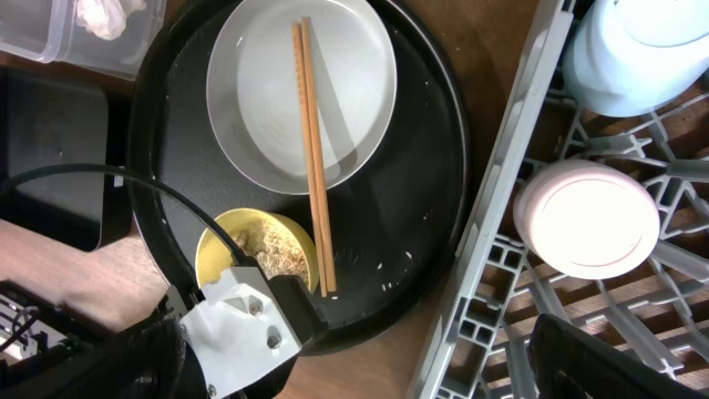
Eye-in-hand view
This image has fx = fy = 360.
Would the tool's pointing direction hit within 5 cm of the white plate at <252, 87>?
No
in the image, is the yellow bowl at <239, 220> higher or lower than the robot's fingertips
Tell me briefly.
In the image, the yellow bowl at <239, 220> appears higher than the robot's fingertips.
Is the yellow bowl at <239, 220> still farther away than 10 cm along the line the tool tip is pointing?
Yes
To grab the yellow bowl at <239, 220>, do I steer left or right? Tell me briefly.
Left, judging by the image.
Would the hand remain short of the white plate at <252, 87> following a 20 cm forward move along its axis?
Yes
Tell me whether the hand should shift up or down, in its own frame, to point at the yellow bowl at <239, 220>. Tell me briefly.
Shift down.
